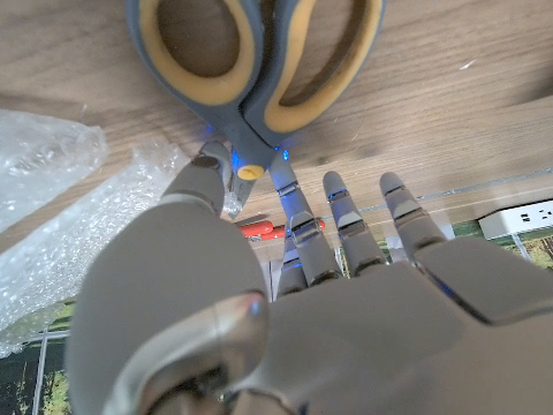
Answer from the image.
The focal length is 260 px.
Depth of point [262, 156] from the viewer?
0.147 metres
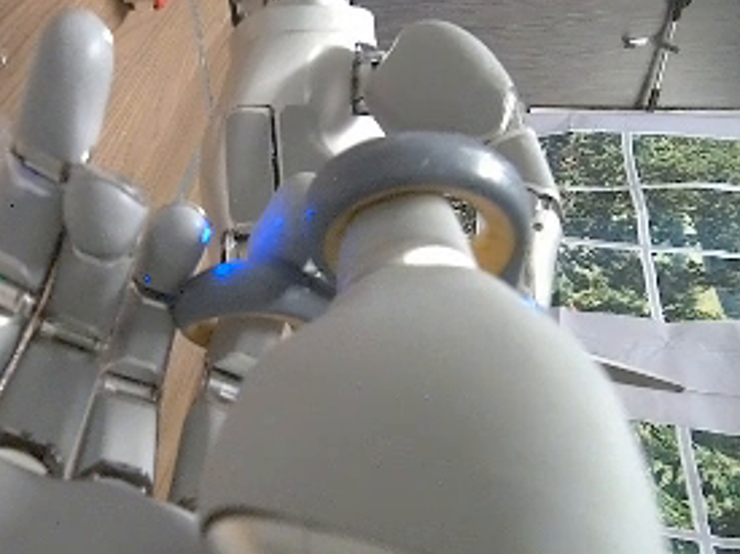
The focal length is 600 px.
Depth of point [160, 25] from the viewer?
0.551 metres
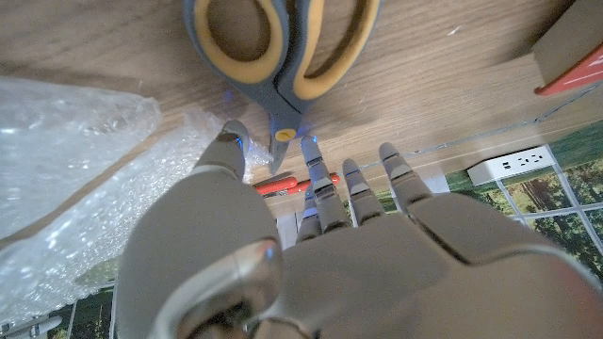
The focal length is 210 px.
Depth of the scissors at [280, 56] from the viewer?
0.102 metres
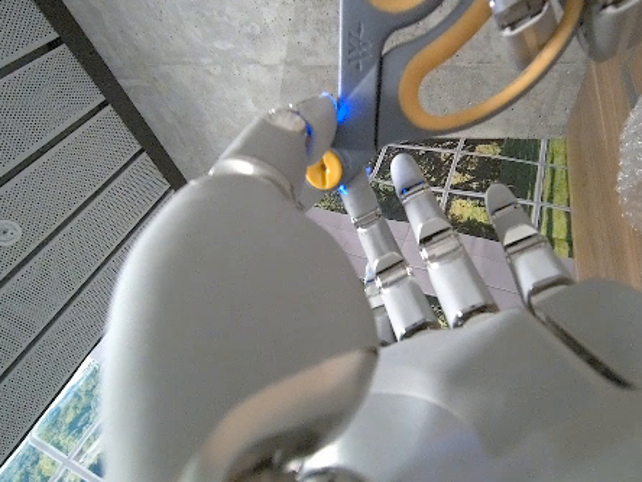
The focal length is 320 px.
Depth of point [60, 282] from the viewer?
1.286 metres
